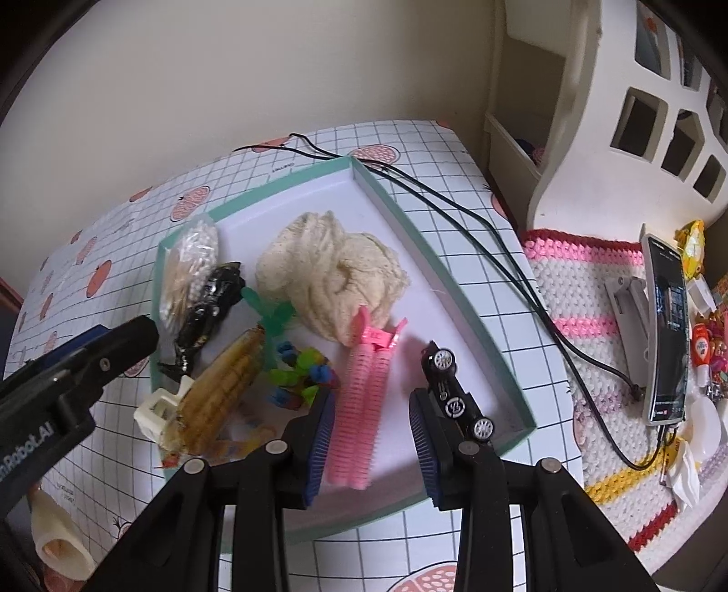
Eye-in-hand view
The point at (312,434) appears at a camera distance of 86 mm.
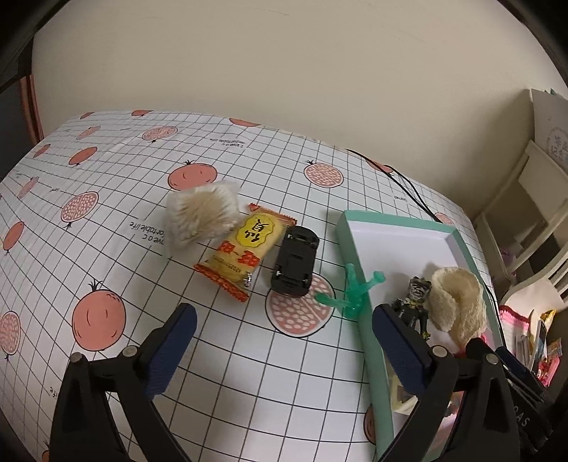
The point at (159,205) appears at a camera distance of 234 mm.
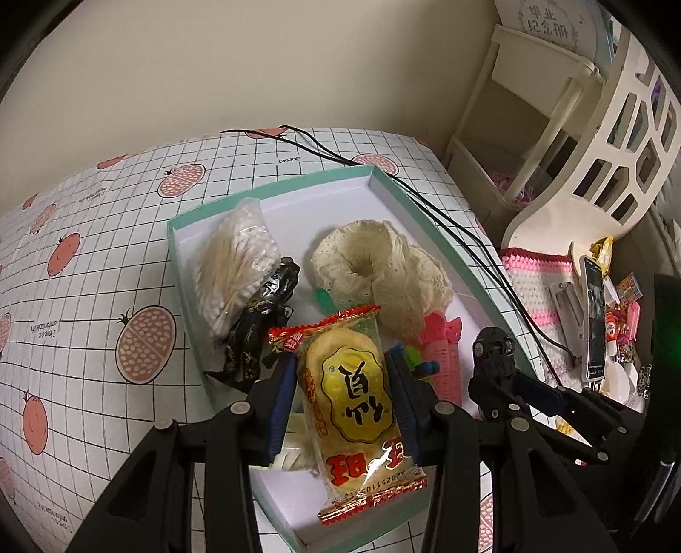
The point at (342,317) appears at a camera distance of 121 mm.
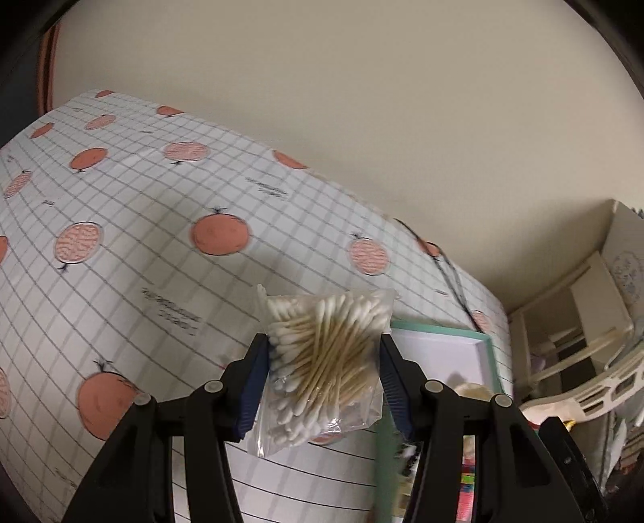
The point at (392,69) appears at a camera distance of 273 mm.
